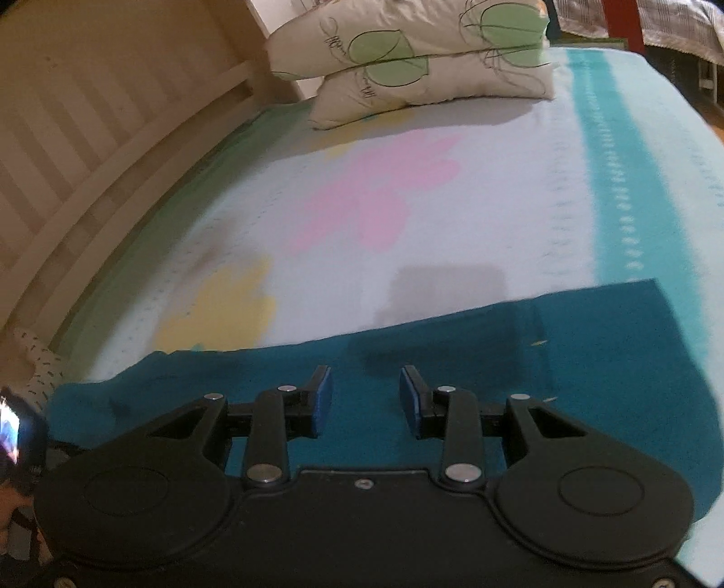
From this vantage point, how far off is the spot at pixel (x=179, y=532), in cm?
3.8 centimeters.

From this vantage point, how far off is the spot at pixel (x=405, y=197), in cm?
39.5 centimeters.

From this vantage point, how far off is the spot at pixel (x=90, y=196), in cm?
66.6 centimeters.

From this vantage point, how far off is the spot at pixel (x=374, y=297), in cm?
31.1 centimeters.

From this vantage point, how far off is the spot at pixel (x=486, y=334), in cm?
24.0 centimeters.

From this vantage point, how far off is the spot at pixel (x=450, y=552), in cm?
3.9 centimeters.

